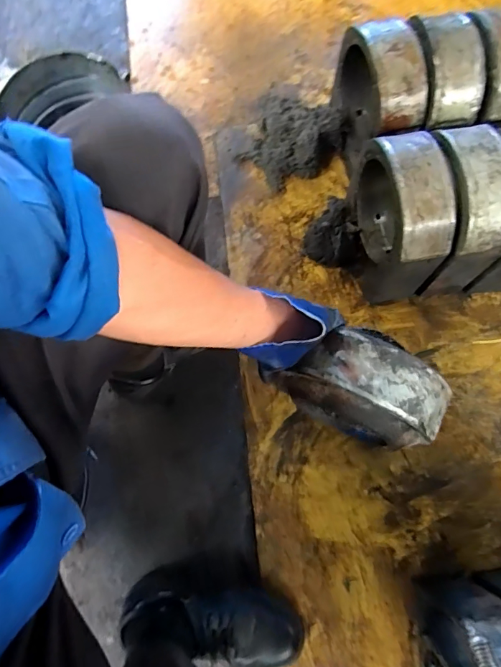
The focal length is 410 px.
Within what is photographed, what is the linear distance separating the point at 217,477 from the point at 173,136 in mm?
569

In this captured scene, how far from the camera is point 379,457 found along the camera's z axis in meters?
0.72

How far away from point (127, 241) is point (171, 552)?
588mm

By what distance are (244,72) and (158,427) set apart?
2.819 feet

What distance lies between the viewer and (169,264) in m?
0.33

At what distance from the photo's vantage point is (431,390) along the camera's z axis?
0.53m

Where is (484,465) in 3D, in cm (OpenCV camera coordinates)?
(40.6, 22.9, 71.8)

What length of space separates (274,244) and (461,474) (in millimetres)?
549

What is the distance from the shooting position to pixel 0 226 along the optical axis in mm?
212

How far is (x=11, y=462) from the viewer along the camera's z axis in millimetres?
259

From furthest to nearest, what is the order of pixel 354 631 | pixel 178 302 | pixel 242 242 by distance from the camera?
pixel 242 242 → pixel 354 631 → pixel 178 302

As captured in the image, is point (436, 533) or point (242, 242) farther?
point (242, 242)

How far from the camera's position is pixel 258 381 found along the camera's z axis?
760 mm

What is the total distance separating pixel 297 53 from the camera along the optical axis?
1014mm

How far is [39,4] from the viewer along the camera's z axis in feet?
3.67

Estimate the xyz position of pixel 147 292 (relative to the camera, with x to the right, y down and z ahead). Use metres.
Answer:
(-0.082, -0.032, 0.328)

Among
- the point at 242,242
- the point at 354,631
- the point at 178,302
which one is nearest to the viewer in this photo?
the point at 178,302

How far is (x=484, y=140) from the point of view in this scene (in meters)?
0.62

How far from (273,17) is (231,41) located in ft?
0.42

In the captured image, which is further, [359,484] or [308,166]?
[308,166]

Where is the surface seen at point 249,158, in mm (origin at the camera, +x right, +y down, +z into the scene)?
(-2, -387, 914)

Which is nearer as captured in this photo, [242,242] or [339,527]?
[339,527]

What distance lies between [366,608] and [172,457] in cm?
39.7
